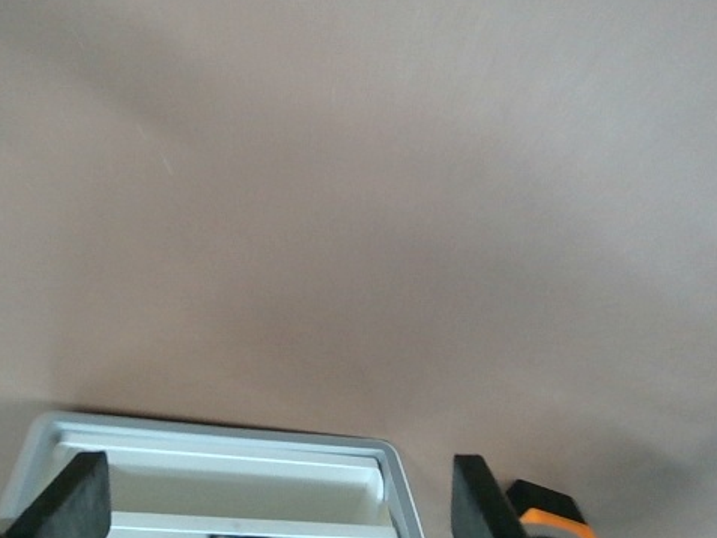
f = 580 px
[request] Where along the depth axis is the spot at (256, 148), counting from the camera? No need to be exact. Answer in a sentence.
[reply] The camera is 14 inches from the spot at (256, 148).
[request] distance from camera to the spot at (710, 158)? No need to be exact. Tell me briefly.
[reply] 16 inches, roughly.
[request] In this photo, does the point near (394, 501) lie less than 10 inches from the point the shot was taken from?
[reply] nope
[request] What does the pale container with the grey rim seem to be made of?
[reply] Plastic
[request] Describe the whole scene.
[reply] Most of the view is a plain, smooth brownish-grey surface with soft shadows and a few faint scratches. At the bottom left is a pale container with a grey rim, partly cut off by the edge of the photo. Two dark gripper fingers poke in from the bottom, and a black and orange object sits beside the right one.
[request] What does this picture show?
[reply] A mostly bare, brownish-grey surface with a pale, grey-rimmed container, dark gripper fingers and a black and orange object along the bottom edge.
